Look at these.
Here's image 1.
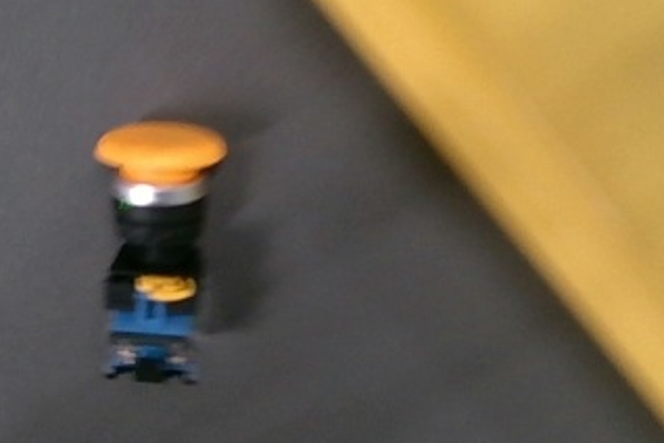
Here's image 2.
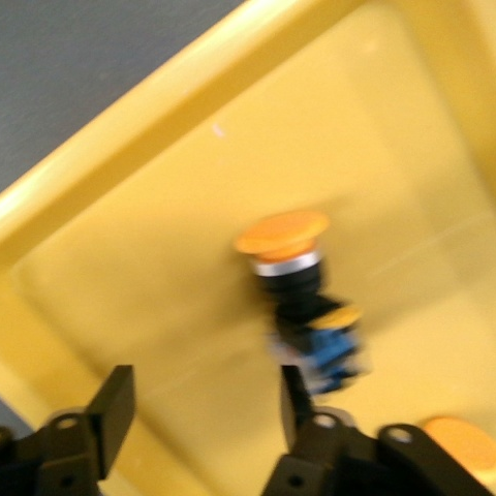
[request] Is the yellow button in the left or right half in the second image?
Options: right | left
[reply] right
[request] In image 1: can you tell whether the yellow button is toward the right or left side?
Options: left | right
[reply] left
